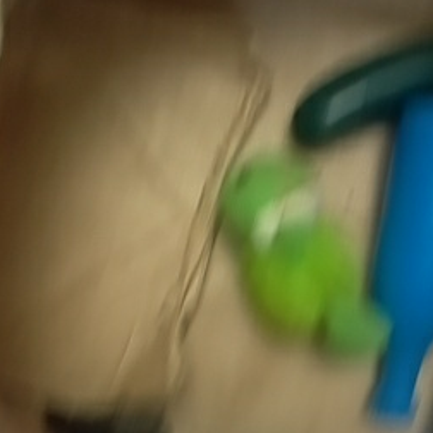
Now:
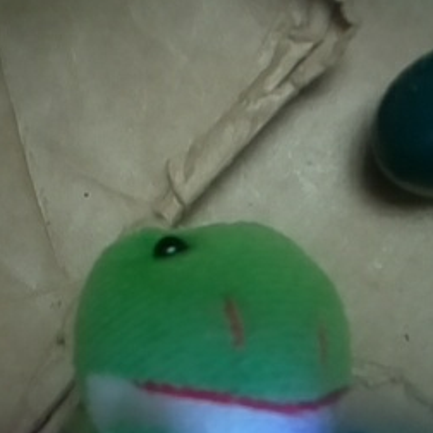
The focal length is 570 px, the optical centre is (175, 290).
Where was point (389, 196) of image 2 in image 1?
[305, 140]
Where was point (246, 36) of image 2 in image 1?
[231, 94]
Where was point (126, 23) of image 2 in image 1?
[181, 101]
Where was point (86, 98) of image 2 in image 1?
[173, 136]
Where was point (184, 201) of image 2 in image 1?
[226, 165]
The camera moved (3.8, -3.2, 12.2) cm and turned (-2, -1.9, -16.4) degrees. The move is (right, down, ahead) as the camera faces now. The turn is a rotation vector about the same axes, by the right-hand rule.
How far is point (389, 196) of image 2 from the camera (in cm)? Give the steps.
In image 1: (305, 140)
Lens distortion: small
Without the rotation = (305, 140) rotated by (2, 1.9, 16.4) degrees = (367, 164)
Disparity in y = 164 - 196 = -32 px
Pixels from centre = 164 - 290 = -126 px
Depth = (focal length × move down - pixels from centre × move ahead) / disparity = (570 × (-3.2) - (-126) × 12.2) / (-32) = (-1824 - (-1537.2)) / (-32) = -286.8 / (-32) = 9.0 cm
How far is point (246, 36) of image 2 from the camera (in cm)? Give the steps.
In image 1: (231, 94)
Lens distortion: small
Without the rotation = (231, 94) rotated by (2, 1.9, 16.4) degrees = (308, 98)
Disparity in x = 308 - 246 = 62 px
Pixels from centre = 308 - 175 = 133 px
Depth = (focal length × move right - pixels from centre × move ahead) / disparity = (570 × 3.8 - 133 × 12.2) / 62 = (2166 - 1622.6) / 62 = 543.4 / 62 = 8.8 cm
